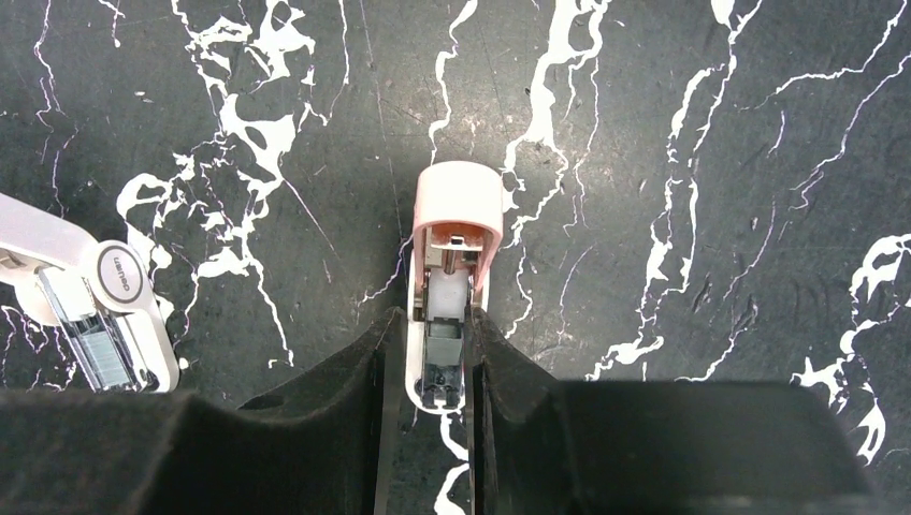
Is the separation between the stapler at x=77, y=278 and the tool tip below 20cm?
yep
